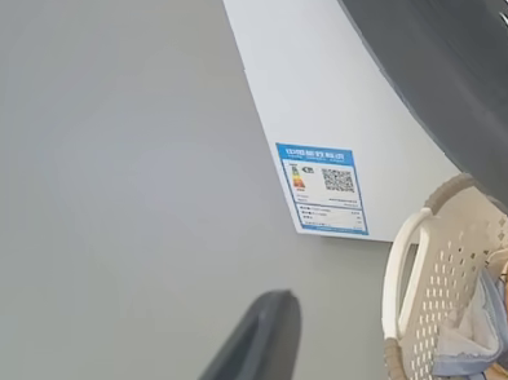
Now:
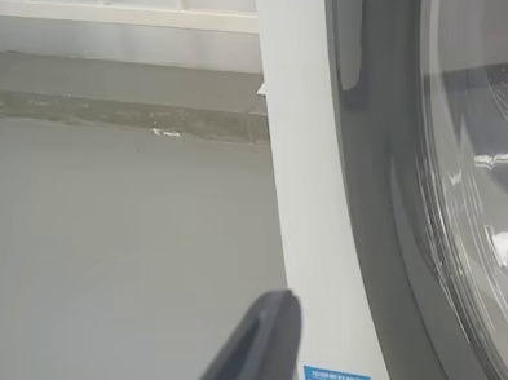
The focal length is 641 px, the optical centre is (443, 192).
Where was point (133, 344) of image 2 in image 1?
[102, 140]
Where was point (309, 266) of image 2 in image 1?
[258, 24]
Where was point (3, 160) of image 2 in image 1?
out of view
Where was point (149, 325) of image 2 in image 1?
[117, 119]
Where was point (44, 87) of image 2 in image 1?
out of view
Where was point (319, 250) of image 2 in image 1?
[266, 0]
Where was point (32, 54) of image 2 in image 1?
out of view
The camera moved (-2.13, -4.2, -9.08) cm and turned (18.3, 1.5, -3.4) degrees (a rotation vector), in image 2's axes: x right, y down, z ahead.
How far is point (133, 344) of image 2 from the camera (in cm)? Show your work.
In image 1: (102, 140)
Lens distortion: small
With the camera's turn undone = (102, 140) rotated by (-18.3, -1.5, 3.4) degrees = (70, 327)
Shift in x = 70 − 133 = -63 px
Pixels from centre = 70 − 443 = -373 px
Depth = (focal length × move right − pixels from centre × move ahead) ÷ shift = (641 × (-2.13) − (-373) × (-9.08)) ÷ (-63) = (-1365.33 − 3386.84) ÷ (-63) = -4752.17 ÷ (-63) = 75.4 cm
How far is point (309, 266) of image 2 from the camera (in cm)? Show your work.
In image 1: (258, 24)
Lens distortion: small
With the camera's turn undone = (258, 24) rotated by (-18.3, -1.5, 3.4) degrees = (250, 221)
Shift in x = 250 − 309 = -59 px
Pixels from centre = 250 − 443 = -193 px
Depth = (focal length × move right − pixels from centre × move ahead) ÷ shift = (641 × (-2.13) − (-193) × (-9.08)) ÷ (-59) = (-1365.33 − 1752.44) ÷ (-59) = -3117.77 ÷ (-59) = 52.8 cm
